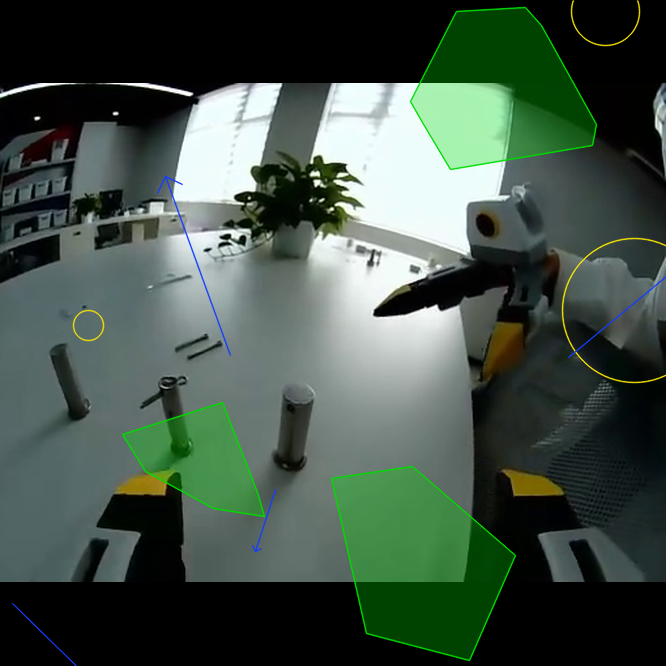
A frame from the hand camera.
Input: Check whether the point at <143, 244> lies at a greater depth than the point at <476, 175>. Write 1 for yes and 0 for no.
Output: 0
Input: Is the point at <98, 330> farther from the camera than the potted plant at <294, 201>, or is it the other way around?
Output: The potted plant at <294, 201>.
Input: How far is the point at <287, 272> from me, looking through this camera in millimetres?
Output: Around 693 mm.
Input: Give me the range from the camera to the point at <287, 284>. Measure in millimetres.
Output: Around 596 mm.
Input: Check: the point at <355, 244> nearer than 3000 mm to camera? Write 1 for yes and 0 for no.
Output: 1
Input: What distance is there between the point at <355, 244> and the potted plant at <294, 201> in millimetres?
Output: Around 783 mm.
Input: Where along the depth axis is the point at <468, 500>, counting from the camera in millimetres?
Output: Around 177 mm.
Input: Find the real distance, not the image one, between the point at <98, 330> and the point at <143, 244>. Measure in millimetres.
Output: Around 729 mm.
